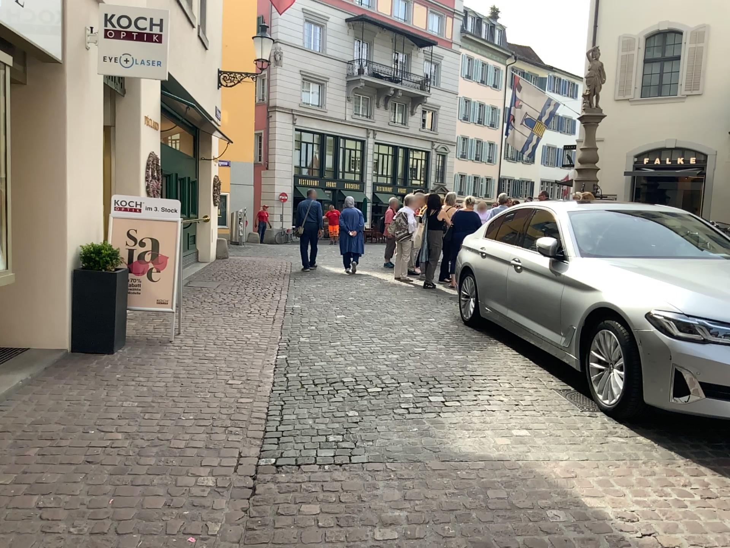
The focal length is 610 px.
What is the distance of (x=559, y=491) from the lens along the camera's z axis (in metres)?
2.86

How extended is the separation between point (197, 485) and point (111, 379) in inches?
71.3

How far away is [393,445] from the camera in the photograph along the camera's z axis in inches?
134

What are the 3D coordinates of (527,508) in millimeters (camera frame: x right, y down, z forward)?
(751, 1041, 2703)

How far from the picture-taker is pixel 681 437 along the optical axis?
3463 mm

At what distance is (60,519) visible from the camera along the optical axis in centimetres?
251

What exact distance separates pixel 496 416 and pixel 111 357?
3117mm

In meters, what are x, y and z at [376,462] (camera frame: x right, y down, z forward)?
(0.09, 0.98, 3.17)

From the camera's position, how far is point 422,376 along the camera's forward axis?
468 centimetres

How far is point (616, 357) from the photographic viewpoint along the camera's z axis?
3.83 meters

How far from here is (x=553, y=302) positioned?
15.6ft

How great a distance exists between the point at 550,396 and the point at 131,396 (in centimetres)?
287

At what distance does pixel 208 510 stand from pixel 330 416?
49.8 inches

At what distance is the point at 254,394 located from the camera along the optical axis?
423cm

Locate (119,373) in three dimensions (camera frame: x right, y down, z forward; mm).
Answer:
(-1780, 741, 4512)

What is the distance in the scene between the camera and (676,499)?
280 centimetres
